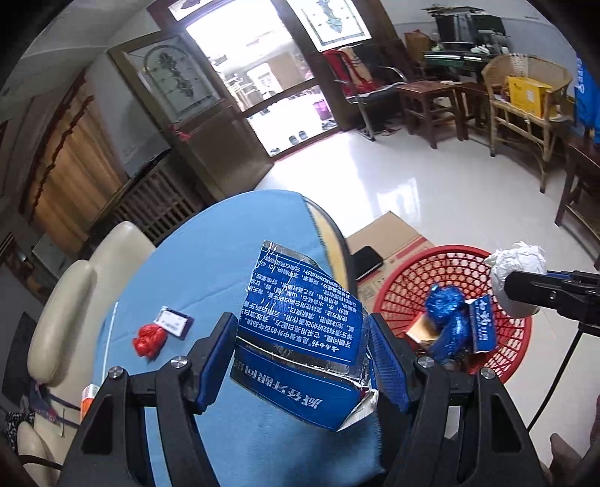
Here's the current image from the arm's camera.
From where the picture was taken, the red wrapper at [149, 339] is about 14 in away.
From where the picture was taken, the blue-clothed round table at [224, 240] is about 20 in away.
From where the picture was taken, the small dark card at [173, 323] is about 14 in away.
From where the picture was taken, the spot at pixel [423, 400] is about 2 in away.
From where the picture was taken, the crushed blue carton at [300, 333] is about 4 in away.
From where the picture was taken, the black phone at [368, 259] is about 20 in away.
